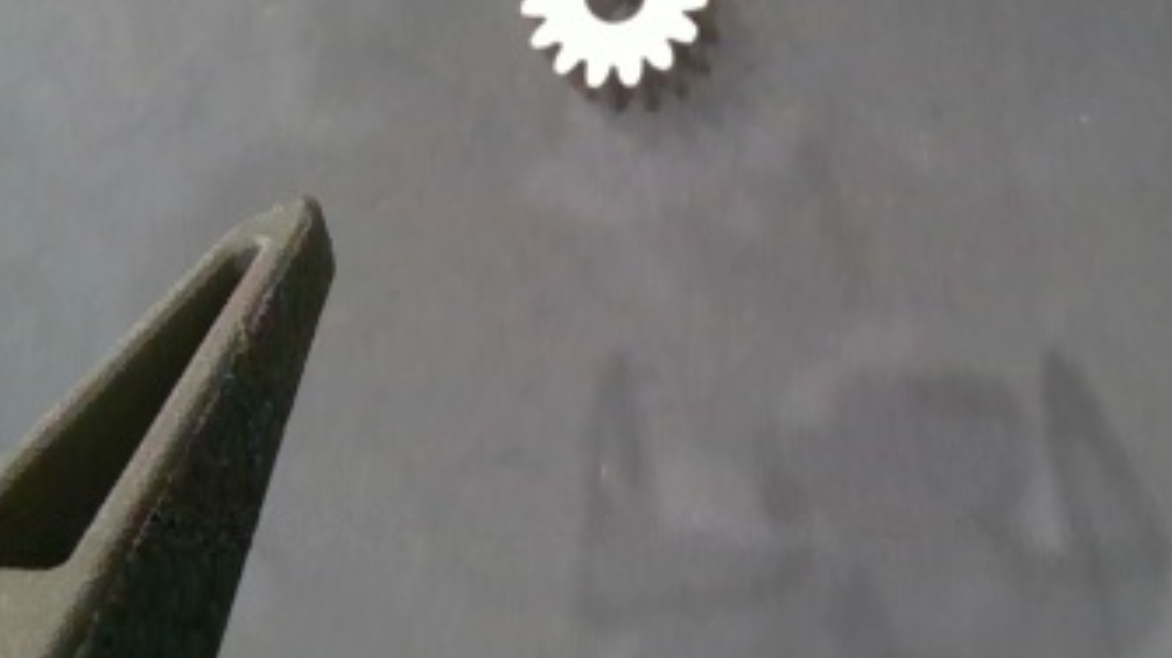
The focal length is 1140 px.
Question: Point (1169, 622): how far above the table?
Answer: It's 0.000 m up.

